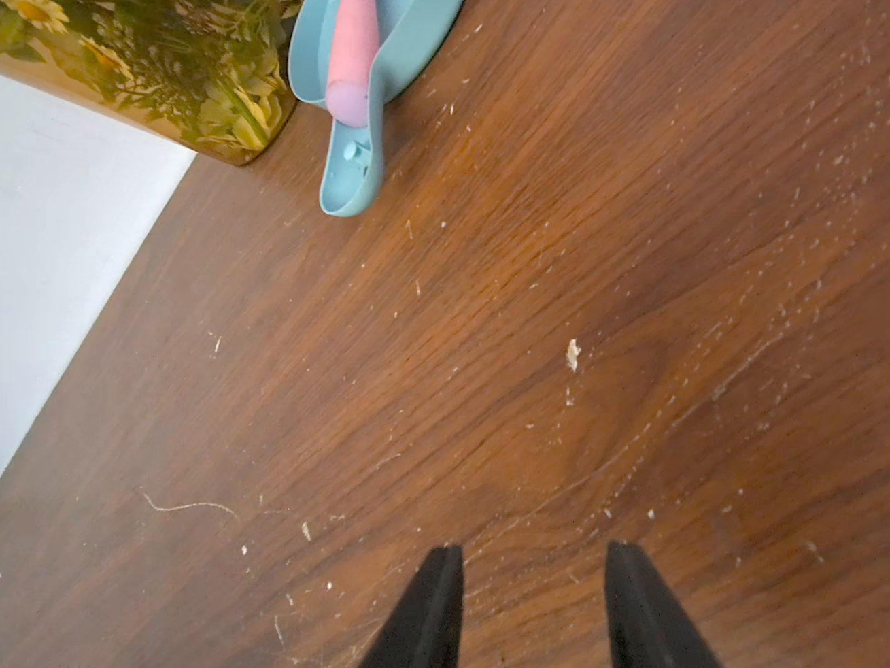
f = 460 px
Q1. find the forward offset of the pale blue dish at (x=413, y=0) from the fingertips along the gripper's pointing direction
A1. 20.7 centimetres.

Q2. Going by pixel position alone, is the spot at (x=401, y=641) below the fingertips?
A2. Yes.

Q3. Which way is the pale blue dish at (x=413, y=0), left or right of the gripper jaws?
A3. Left.

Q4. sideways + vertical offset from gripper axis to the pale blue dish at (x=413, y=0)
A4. Left by 5.2 centimetres / up by 11.7 centimetres.

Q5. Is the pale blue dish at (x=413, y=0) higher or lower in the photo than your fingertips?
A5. Higher.

